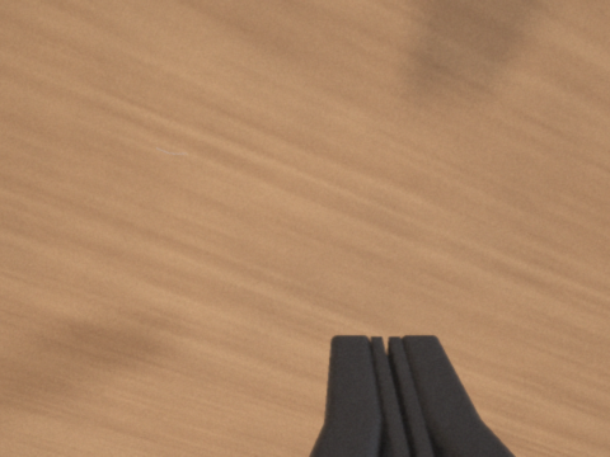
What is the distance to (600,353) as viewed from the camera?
0.147 m

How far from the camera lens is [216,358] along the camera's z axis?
0.475 feet

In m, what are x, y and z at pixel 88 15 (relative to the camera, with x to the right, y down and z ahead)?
(-0.048, -0.047, 0.105)

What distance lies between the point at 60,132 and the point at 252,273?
60 mm

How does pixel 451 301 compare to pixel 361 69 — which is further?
pixel 451 301

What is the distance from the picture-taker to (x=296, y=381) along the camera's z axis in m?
0.149

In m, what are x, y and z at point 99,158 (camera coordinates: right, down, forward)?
(-0.051, -0.018, 0.119)

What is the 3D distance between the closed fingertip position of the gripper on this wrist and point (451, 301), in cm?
5.1

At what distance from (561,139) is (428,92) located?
3.6 cm

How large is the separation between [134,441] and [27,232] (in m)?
0.078

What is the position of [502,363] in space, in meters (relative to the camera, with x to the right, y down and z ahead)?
(0.061, 0.042, 0.148)

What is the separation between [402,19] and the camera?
0.107 meters

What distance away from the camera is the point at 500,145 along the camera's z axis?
120 millimetres

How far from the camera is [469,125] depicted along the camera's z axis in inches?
4.62

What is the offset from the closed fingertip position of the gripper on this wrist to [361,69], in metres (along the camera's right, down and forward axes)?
(-0.002, -0.064, 0.017)

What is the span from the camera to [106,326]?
139 millimetres

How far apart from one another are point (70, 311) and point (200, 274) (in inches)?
1.58

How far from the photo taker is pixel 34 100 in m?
0.113

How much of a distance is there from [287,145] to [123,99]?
0.040 meters

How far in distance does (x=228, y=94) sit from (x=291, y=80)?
15 mm

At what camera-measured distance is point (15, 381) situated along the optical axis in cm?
14.7
